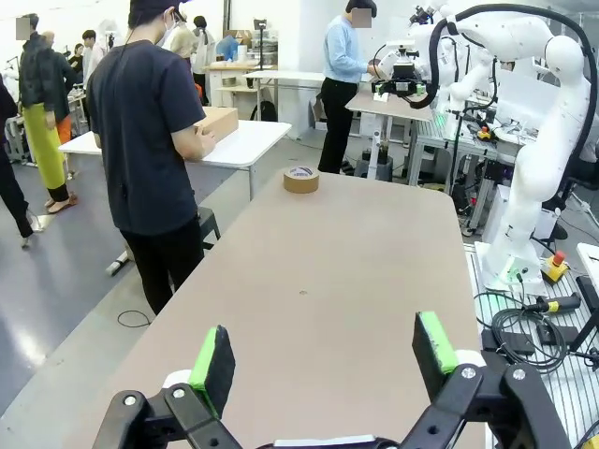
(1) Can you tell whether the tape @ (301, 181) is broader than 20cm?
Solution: No
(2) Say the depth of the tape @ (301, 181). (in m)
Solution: 0.986m
